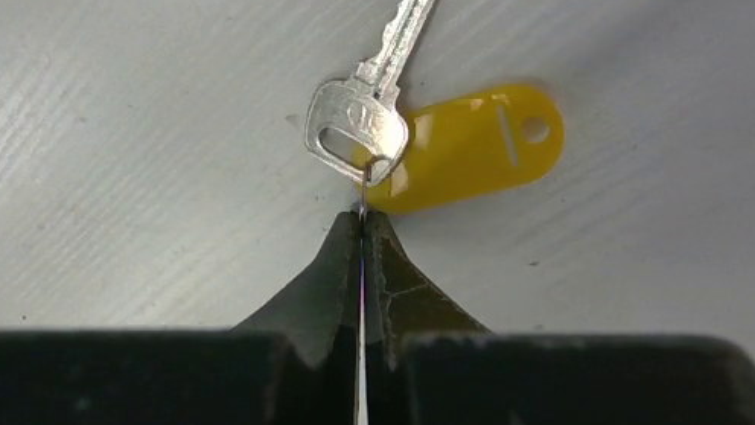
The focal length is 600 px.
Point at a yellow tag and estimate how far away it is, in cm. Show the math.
Pixel: (490, 139)
Opposite edges: (401, 163), (561, 122)
Apparent size = √((561 − 401)² + (163 − 122)²) = 165 px
Actual size ≈ 3.7 cm
Distance from the camera = focal length × actual size / apparent size = 600 × 3.7 / 165 = 13.5 cm
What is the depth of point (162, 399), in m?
0.031
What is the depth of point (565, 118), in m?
0.132
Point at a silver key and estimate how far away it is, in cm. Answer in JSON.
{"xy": [356, 107], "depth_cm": 13.6}
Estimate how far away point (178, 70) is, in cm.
14.1
